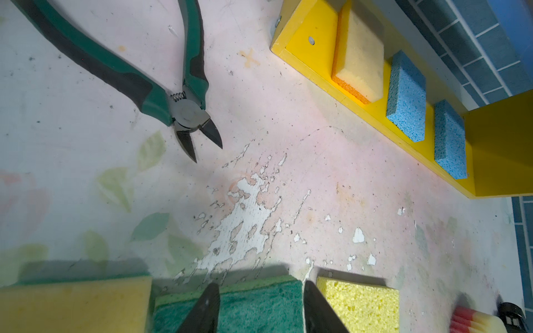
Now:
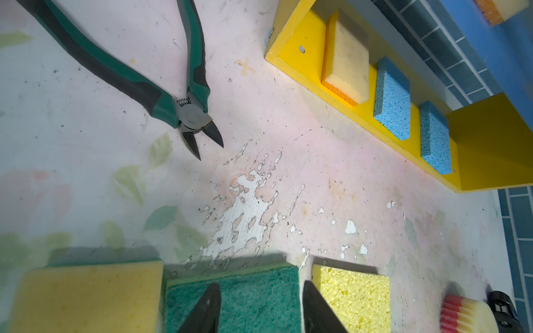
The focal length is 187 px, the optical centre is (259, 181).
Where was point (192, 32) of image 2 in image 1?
[190, 17]
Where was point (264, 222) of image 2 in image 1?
[266, 231]
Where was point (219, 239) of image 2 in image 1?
[215, 250]
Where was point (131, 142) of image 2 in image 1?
[118, 141]
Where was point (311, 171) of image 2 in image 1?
[318, 175]
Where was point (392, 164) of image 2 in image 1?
[404, 168]
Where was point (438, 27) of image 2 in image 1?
[457, 20]
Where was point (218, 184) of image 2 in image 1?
[216, 189]
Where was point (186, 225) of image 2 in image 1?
[179, 235]
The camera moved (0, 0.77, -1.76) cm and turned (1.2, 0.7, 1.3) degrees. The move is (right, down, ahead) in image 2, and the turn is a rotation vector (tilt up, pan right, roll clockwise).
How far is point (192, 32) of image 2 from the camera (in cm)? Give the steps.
In image 1: (190, 17)
Lens distortion: small, but non-square pixels can throw off triangulation
Depth by eye ≈ 17.5 cm
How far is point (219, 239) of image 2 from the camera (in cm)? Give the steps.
In image 1: (215, 250)
Lens distortion: small
Corrected for the turn = (215, 250) rotated by (-1.2, -0.7, -1.3) degrees = (214, 256)
Parallax in y = 256 - 239 = 17 px
Pixels from centre = 256 - 181 = 75 px
Depth = (focal length × move down - pixels from centre × move ahead) / parallax = (187 × 0.77 - 75 × (-1.76)) / 17 = (143.99 - (-132)) / 17 = 275.99 / 17 = 16.2 cm
